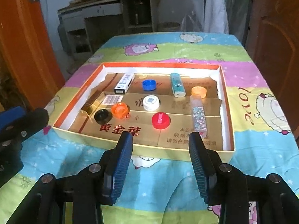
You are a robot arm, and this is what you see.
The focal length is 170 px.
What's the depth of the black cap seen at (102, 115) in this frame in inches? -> 11.6 inches
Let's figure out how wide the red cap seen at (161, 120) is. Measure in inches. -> 1.3 inches
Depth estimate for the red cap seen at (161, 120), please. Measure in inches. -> 10.8 inches
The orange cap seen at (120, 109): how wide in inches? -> 1.3 inches
